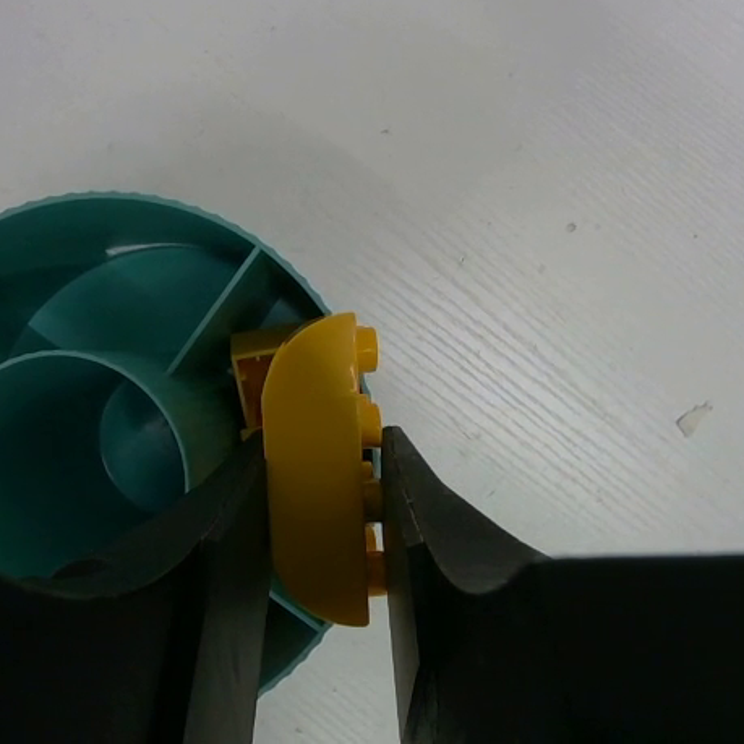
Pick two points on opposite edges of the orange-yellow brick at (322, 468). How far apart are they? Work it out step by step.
True size ≈ 6.2 cm
Edge pixels: (315, 321), (331, 622)
Size in the image = √((331 - 315)² + (622 - 321)²) = 301 px
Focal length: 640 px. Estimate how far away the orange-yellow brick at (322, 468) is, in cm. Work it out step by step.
Distance = focal length · true size / size in the image = 640 · 6.2 / 301 = 13.2 cm
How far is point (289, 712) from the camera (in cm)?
26.3
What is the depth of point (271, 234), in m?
0.266
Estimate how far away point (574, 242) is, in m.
0.264
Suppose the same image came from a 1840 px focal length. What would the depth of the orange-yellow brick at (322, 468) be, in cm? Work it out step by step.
Distance = focal length · true size / size in the image = 1840 · 6.2 / 301 = 37.9 cm
